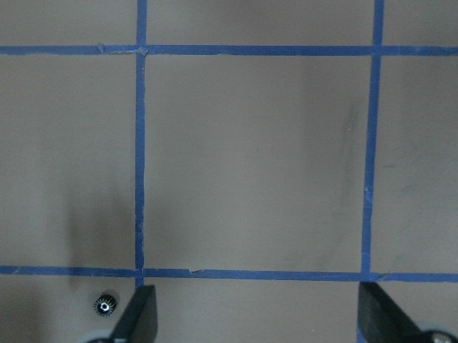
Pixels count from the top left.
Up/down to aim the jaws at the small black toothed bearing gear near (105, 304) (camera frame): Down
